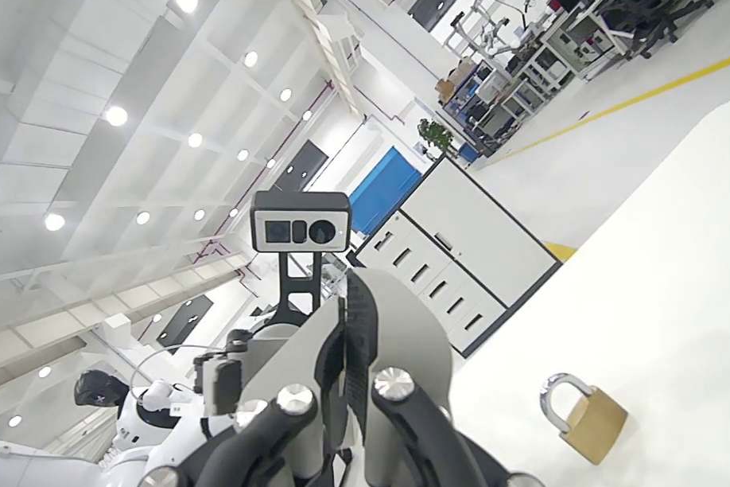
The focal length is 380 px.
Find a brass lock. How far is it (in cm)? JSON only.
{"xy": [588, 420], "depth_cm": 25.9}
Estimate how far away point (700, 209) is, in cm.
33.5
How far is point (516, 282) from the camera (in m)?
2.02
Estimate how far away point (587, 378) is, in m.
0.32
